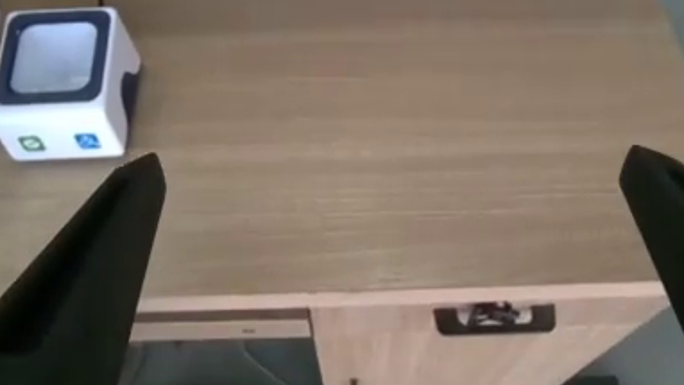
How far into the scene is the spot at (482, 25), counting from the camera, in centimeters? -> 57.8
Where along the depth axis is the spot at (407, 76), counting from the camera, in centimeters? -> 53.6
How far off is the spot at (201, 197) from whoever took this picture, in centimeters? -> 45.6
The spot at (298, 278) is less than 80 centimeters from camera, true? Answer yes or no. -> Yes.
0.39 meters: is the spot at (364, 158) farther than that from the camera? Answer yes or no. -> Yes.
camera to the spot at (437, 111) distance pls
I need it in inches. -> 20.3
